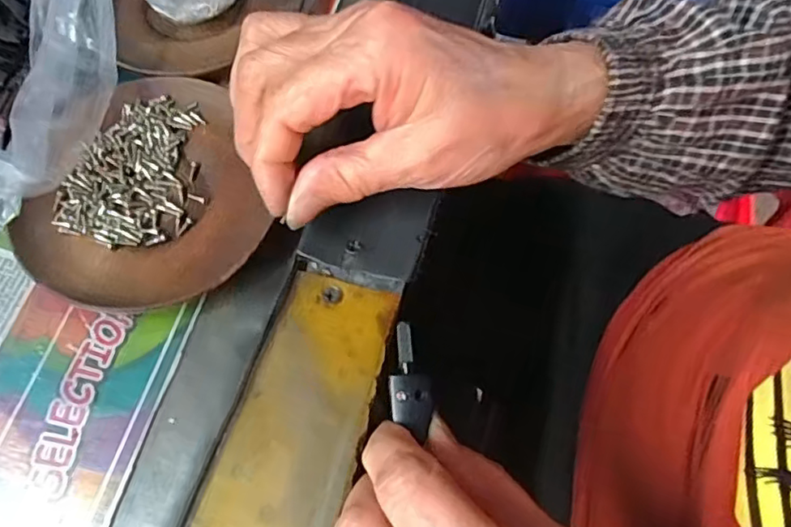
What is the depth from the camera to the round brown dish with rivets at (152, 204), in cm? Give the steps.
Edge pixels: (8, 226), (271, 226)
True span parallel to the image plane ~ 11.4 cm
Span in the image = 271 - 8 = 263 px
Focal length ~ 580 px
Distance from the camera = focal length * true span / span in the image = 580 * 11.4 / 263 = 25.1 cm
